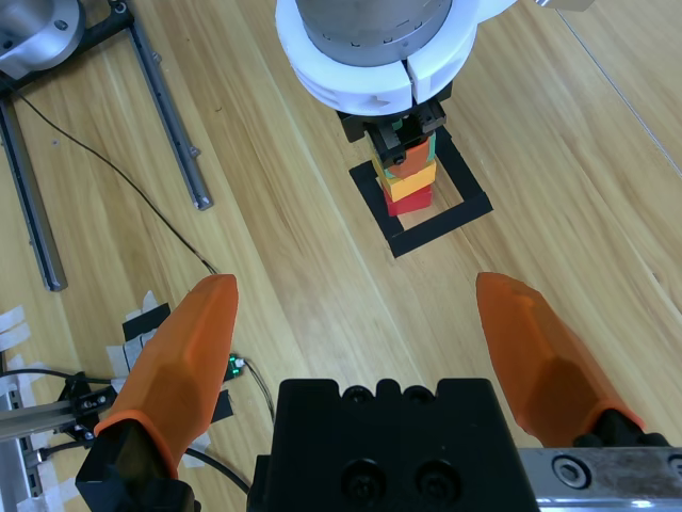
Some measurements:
(1) Does the spot at (317,204) sit beyond the 90 centimetres mark from the camera?
Solution: No
(2) I want to know how far the spot at (358,254) is from the camera. Don't use digits.
Solution: Forty centimetres
(3) distance the spot at (62,47) and the spot at (584,234)
Don't use digits.
Solution: Fifty-nine centimetres
(4) what's the real distance the spot at (317,204) to the spot at (242,69)
Don't use digits.
Solution: Eighteen centimetres
(5) Of the spot at (584,234) and the spot at (95,127), which has the smaller depth?
Solution: The spot at (584,234)
